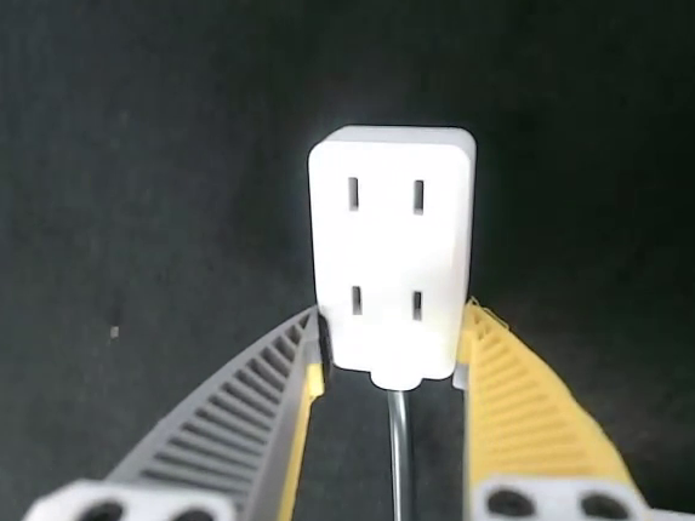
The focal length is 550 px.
The real-world width of the outlet socket at column 393, row 241 is close to 0.030 m.
The outlet socket at column 393, row 241 appears at a camera distance of 0.102 m.
